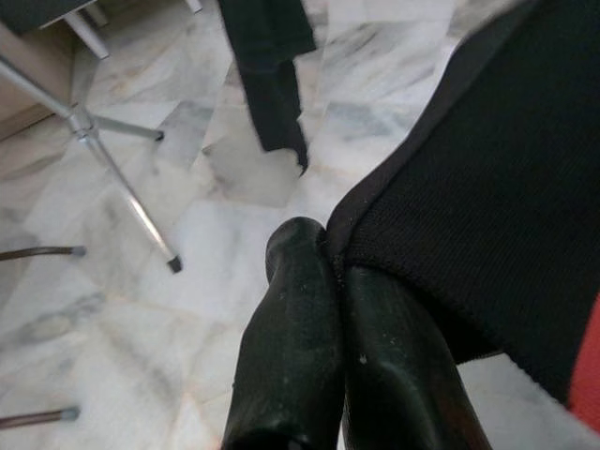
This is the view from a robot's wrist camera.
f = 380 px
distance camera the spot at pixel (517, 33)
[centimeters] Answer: It's about 10 cm away.
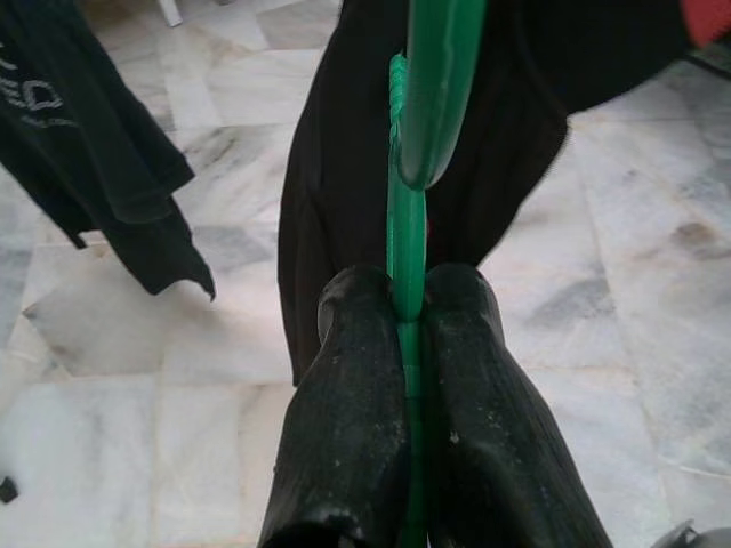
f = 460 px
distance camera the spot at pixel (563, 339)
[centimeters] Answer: It's about 86 cm away.
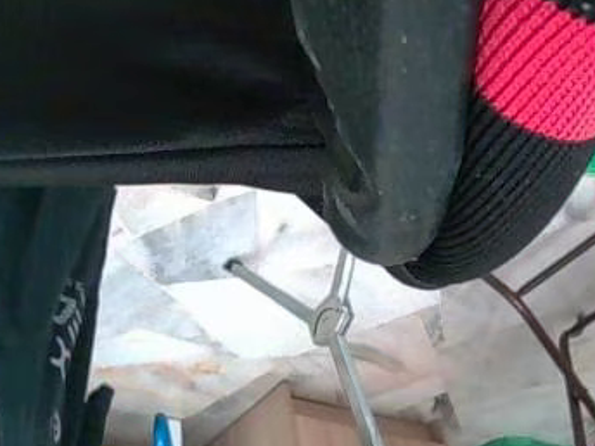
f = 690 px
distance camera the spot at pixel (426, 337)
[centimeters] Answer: It's about 159 cm away.
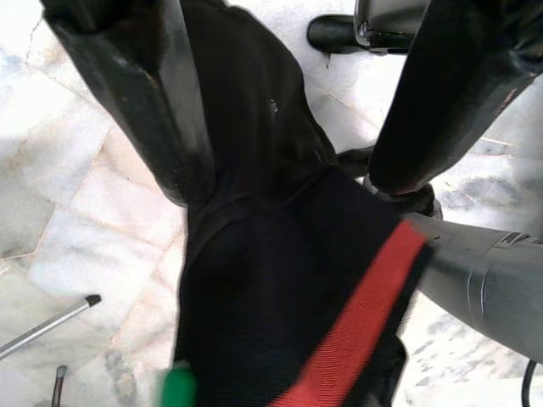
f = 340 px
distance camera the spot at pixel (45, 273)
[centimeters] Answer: It's about 87 cm away.
